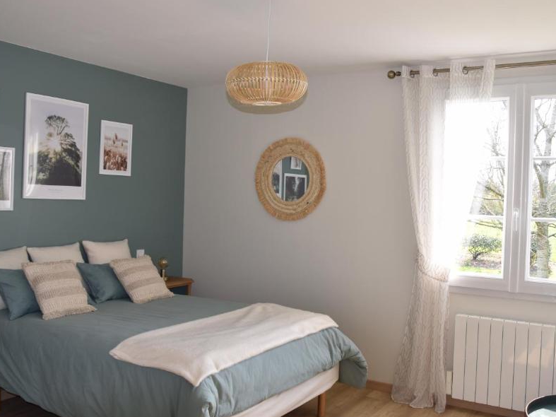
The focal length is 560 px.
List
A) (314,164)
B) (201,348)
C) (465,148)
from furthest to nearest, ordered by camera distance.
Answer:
(314,164), (465,148), (201,348)

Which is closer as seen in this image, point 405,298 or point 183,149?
point 405,298

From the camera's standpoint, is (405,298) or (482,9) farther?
(405,298)

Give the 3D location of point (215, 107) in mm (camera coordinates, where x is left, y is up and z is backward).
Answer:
(605, 989, -5509)

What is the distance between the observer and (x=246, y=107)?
17.1 ft

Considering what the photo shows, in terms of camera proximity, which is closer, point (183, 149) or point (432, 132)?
point (432, 132)

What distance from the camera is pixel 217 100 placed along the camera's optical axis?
18.0 ft

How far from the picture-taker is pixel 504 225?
411cm

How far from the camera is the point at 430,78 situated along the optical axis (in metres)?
4.25

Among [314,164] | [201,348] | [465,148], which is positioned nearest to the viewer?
[201,348]

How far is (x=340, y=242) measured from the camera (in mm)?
4791

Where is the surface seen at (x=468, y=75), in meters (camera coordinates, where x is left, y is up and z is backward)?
(-1.40, 0.97, -4.12)

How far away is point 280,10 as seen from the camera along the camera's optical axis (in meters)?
3.21

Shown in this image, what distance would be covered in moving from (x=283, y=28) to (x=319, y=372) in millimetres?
2216

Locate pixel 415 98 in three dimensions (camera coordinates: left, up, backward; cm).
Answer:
(-106, 85, -435)

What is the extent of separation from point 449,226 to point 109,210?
2862mm

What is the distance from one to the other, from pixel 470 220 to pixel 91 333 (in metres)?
2.78

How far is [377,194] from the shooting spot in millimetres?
4608

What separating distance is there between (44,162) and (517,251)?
3.61 m

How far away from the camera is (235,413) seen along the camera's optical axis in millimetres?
2953

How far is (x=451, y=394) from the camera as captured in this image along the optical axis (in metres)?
4.16

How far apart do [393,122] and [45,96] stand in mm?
2723

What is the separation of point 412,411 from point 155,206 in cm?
293
